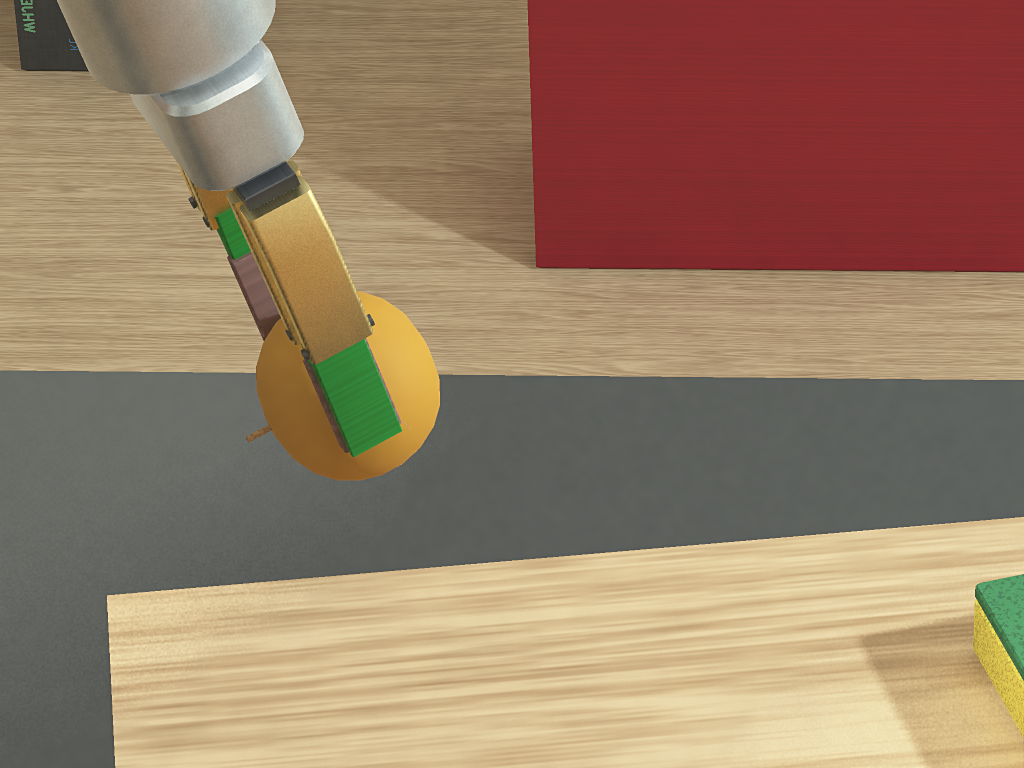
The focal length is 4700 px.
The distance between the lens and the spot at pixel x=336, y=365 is 1.7 m.
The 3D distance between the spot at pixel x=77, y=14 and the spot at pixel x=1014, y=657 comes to 0.4 m.
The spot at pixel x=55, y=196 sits 3.6 m from the camera.
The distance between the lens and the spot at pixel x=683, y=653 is 1.9 m.
